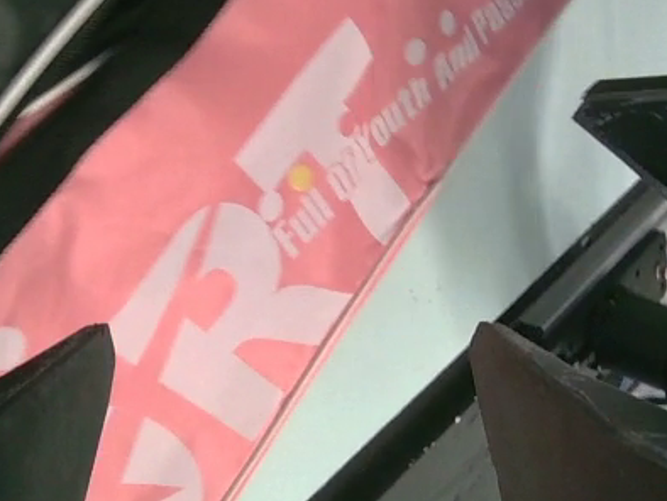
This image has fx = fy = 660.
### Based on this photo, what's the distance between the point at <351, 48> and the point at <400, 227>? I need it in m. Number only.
0.100

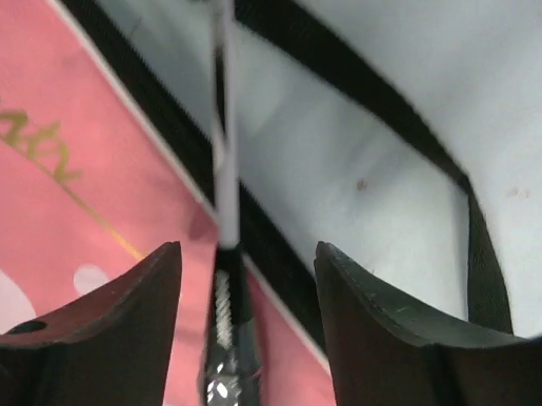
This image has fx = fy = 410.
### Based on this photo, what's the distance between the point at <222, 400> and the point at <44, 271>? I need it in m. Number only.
0.097

